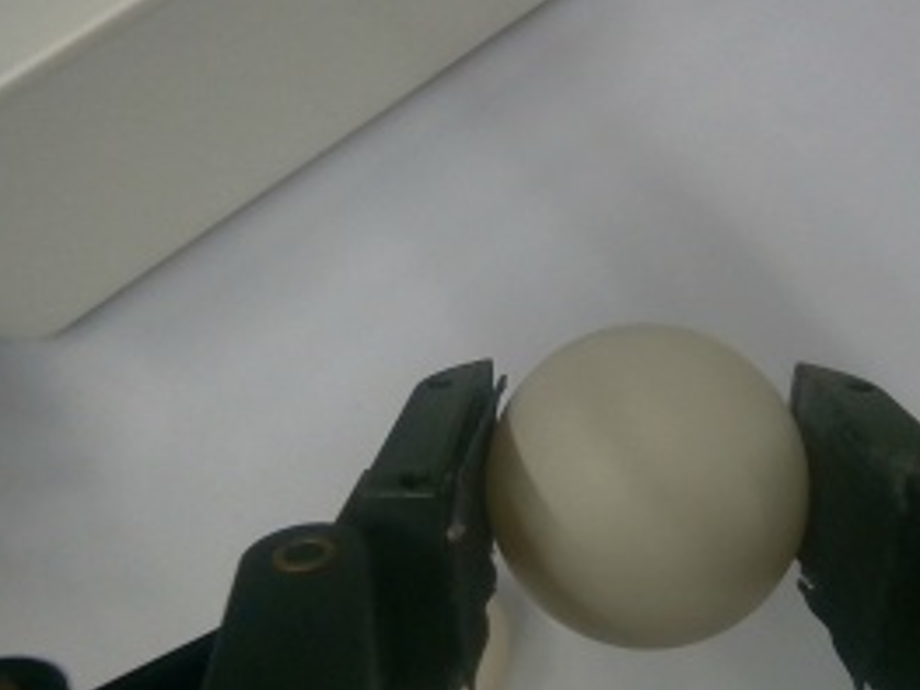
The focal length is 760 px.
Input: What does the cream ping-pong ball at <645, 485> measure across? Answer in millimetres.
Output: 38
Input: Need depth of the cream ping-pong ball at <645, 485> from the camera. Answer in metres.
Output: 0.086
